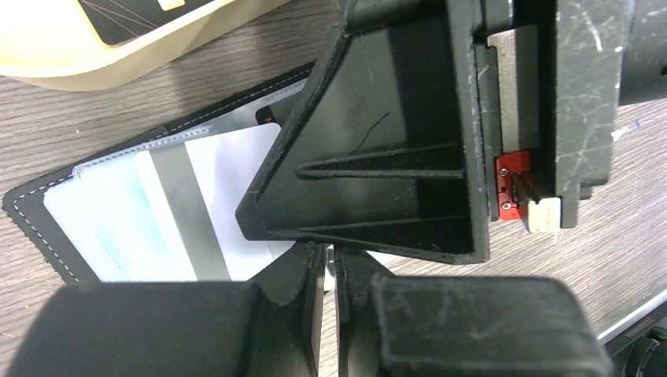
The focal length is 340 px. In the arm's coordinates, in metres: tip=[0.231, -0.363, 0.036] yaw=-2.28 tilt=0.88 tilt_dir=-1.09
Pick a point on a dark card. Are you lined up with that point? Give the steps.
Dark card: at (123, 19)
Spot straight below the gripper: (313, 224)
Error right in the image ≈ -0.075 m
Error up in the image ≈ 0.081 m
Image right, in the arm's axes = (cos(yaw), sin(yaw)) = (cos(-2.28), sin(-2.28)) = (-0.651, -0.759)
Image up, in the arm's axes = (-sin(yaw), cos(yaw)) = (0.759, -0.651)
Move = error right * image right + error up * image up = -0.075 * (-0.651, -0.759) + 0.081 * (0.759, -0.651) = (0.110, 0.004) m
Target = tip + move = (0.231, -0.363) + (0.110, 0.004) = (0.341, -0.359) m
Length of the move = sqrt(0.110^2 + 0.004^2) = 0.110 m
Lined up (within 0.02 m)? 0.110 >= 0.02, so no
